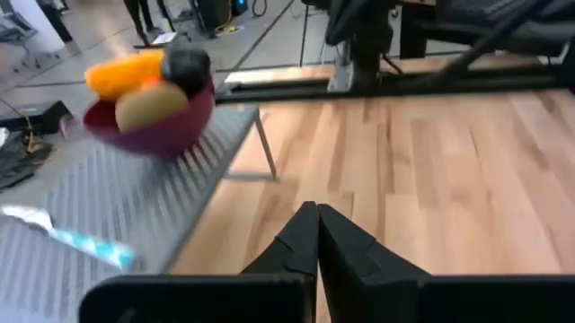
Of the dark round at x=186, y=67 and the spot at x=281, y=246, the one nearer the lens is the spot at x=281, y=246.
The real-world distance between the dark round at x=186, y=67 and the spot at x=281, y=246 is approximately 30.1 cm.
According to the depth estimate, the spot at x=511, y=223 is 35.2 cm from the camera.
